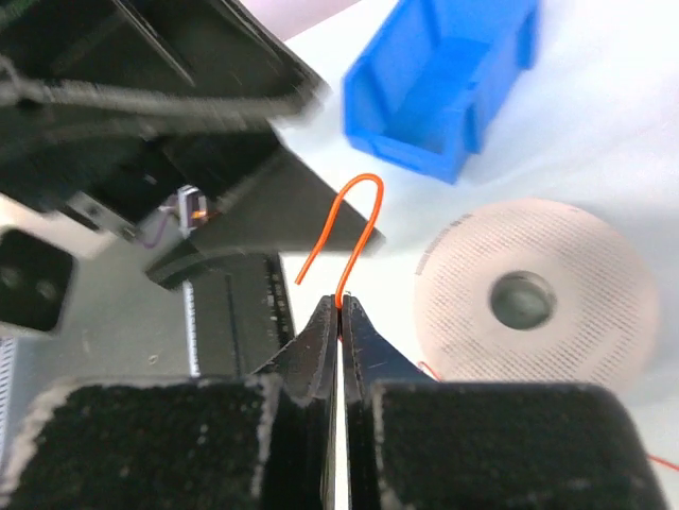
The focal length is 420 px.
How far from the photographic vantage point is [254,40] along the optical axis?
4.58 inches

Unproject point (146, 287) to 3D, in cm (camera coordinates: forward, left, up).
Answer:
(61.5, 29.4, -4.4)

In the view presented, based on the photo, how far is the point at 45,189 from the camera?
0.163 metres

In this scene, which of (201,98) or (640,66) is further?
(640,66)

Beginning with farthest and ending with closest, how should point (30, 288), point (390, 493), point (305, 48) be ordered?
point (305, 48), point (30, 288), point (390, 493)

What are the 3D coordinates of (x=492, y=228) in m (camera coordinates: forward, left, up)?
(0.394, -0.141, 0.027)

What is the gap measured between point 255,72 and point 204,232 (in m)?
0.115

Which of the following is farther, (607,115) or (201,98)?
(607,115)

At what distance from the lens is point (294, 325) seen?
0.510 metres

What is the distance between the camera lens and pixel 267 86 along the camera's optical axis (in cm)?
11.5

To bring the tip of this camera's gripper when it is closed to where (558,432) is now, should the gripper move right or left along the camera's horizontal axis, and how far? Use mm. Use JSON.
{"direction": "right", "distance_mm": 18}

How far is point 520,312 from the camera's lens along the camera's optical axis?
1.240ft

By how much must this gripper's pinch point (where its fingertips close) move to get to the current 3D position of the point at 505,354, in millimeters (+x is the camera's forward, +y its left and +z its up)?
(202, -138, -65)

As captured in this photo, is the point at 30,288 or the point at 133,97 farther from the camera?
the point at 30,288

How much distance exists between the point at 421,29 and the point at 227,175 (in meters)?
0.442

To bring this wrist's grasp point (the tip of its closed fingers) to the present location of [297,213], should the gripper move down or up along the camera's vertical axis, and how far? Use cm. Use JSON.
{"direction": "up", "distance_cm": 3.8}

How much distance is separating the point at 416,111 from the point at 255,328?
1.169ft

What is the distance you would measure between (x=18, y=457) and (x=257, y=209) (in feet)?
0.605

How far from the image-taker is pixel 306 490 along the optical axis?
0.060m

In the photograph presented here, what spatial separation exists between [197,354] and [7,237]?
0.381 metres

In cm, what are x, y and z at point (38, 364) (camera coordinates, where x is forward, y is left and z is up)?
(63.5, 47.3, -16.6)

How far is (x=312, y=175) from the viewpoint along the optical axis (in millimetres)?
211

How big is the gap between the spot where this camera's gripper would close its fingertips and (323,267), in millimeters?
376

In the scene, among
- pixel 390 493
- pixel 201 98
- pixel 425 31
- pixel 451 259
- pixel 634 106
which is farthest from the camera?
pixel 425 31

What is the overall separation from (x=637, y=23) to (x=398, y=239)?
0.387 m

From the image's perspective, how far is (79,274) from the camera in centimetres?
68.0

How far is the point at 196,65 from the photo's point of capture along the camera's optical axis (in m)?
0.118
